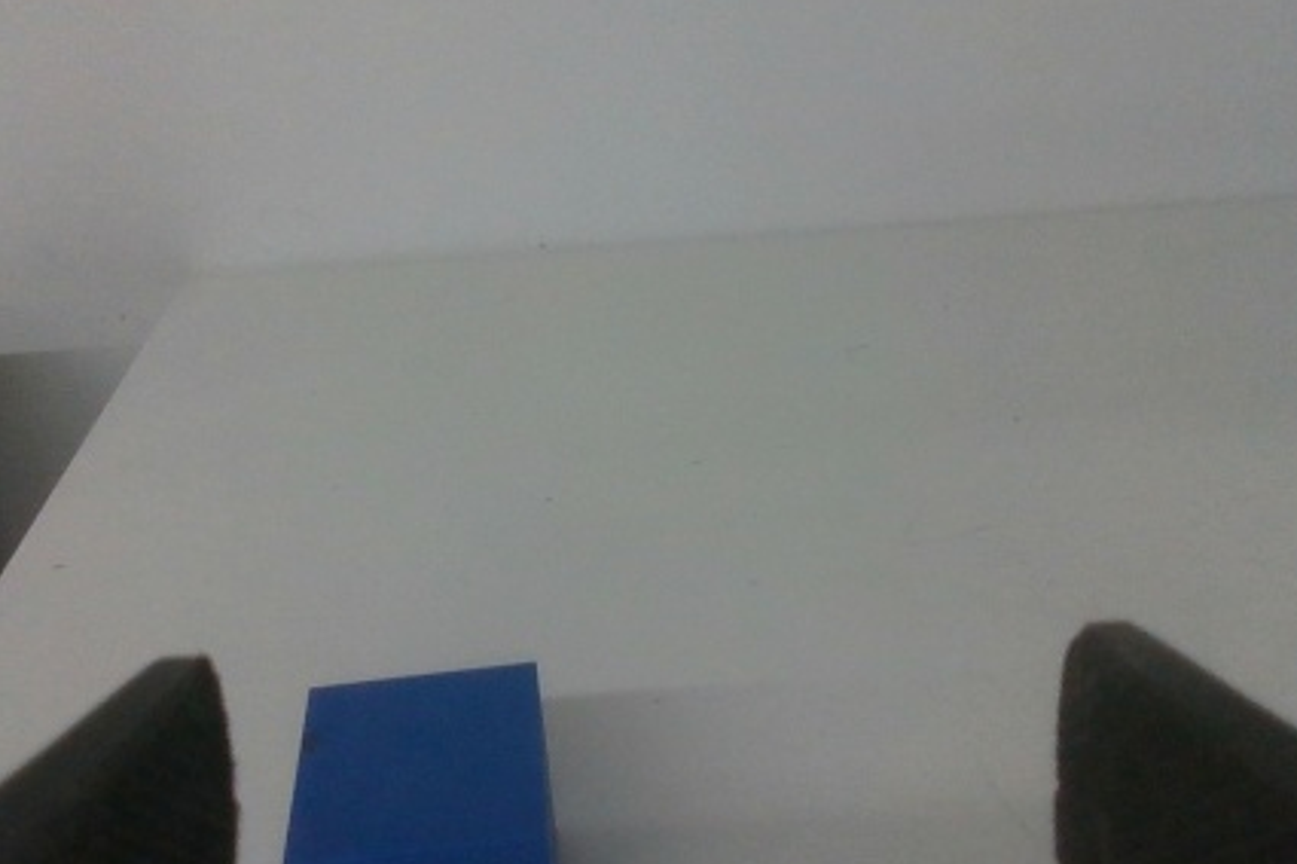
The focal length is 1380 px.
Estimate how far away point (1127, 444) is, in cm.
47.1
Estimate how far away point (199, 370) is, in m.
0.583
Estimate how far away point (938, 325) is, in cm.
56.3
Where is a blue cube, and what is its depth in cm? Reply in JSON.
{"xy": [422, 825], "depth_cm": 27.2}
